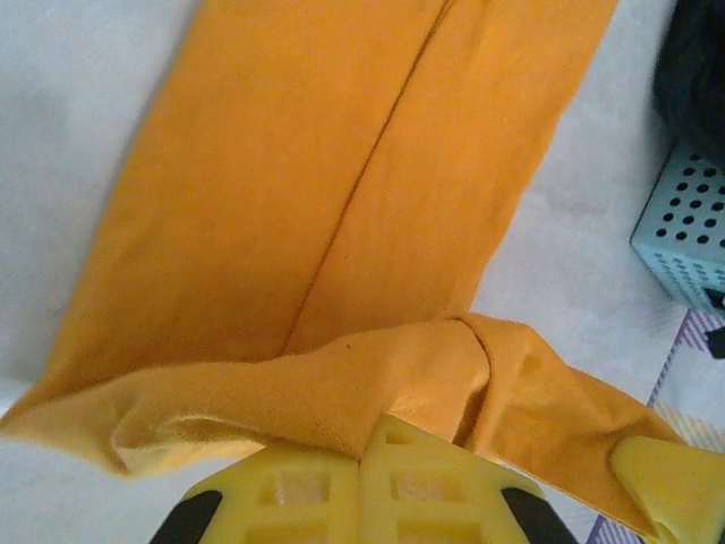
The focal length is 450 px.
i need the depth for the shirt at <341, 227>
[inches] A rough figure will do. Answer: That's 8 inches.
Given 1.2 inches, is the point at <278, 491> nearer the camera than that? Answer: no
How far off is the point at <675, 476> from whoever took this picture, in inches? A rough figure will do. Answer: Maybe 6 inches.
